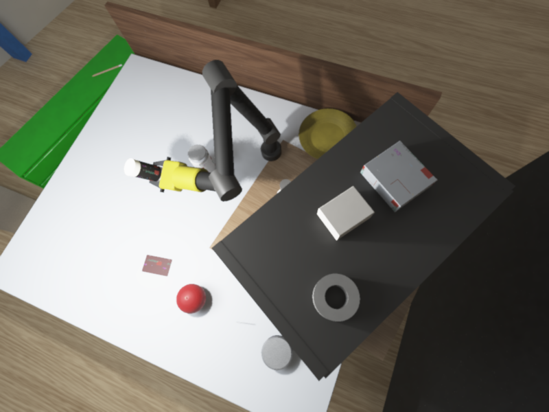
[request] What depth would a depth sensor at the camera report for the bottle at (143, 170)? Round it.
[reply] 0.77 m.
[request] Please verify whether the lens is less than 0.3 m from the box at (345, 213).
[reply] No.
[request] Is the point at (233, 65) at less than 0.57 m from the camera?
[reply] No.
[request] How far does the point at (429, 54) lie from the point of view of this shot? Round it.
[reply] 1.98 m.
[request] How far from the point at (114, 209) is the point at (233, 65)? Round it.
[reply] 0.64 m.
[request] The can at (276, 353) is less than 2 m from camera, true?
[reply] Yes.
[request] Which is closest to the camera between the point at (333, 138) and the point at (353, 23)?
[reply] The point at (333, 138).
